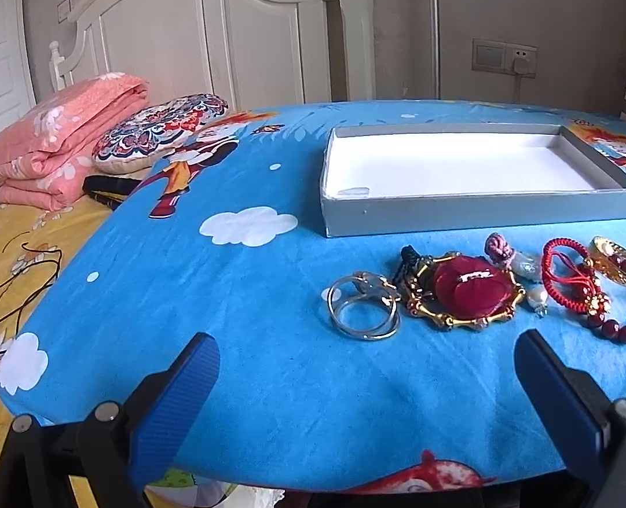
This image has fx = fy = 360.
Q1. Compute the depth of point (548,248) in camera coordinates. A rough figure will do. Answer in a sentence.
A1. Point (548,248) lies at roughly 20 centimetres from the camera.

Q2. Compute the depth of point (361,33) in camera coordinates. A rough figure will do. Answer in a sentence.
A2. Point (361,33) lies at roughly 77 centimetres from the camera.

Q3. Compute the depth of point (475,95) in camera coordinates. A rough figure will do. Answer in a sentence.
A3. Point (475,95) lies at roughly 81 centimetres from the camera.

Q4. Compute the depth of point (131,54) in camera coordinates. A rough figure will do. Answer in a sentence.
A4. Point (131,54) lies at roughly 106 centimetres from the camera.

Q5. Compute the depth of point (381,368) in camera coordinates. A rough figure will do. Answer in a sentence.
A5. Point (381,368) lies at roughly 18 centimetres from the camera.

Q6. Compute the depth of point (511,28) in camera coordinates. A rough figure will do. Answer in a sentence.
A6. Point (511,28) lies at roughly 67 centimetres from the camera.

